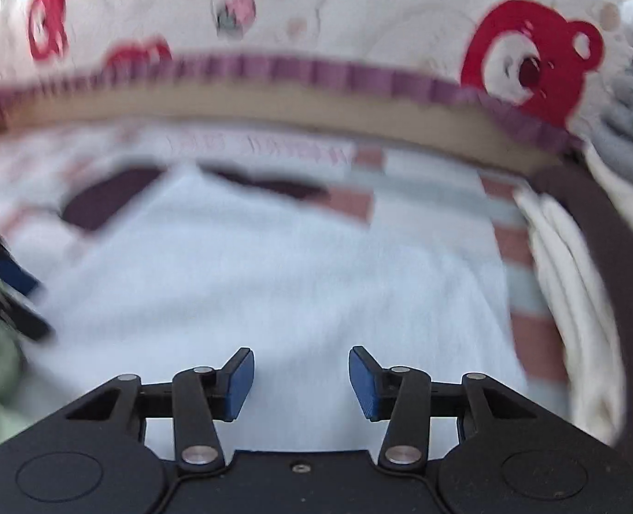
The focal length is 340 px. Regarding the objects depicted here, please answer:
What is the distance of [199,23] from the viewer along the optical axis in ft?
1.475

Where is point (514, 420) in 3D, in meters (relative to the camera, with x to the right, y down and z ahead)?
(0.044, 0.035, 0.061)

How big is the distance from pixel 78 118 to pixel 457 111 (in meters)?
0.778

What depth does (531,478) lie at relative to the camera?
0.043m

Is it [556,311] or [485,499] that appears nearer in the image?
[485,499]

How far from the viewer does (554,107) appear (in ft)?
1.238

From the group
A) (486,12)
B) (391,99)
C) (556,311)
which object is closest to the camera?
(556,311)

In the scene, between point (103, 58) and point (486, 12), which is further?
point (103, 58)

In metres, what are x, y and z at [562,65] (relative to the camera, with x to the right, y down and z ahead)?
(0.341, -0.270, 0.337)

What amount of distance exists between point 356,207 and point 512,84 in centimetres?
29.0

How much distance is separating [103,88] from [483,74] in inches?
27.19

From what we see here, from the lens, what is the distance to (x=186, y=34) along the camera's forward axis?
1.524ft

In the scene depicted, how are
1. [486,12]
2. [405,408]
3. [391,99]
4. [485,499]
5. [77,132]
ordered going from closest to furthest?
[485,499]
[405,408]
[486,12]
[391,99]
[77,132]

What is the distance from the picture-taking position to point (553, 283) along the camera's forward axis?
0.257m

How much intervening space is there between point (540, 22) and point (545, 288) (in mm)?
361

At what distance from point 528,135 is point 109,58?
0.745m

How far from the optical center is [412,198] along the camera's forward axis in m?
0.423

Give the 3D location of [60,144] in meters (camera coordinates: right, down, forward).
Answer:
(-0.548, -0.255, 0.576)

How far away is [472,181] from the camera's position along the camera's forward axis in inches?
18.30

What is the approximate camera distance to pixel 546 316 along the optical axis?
28.0 cm

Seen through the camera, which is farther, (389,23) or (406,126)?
(406,126)

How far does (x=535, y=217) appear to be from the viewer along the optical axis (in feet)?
1.038

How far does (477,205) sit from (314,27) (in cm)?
33.7
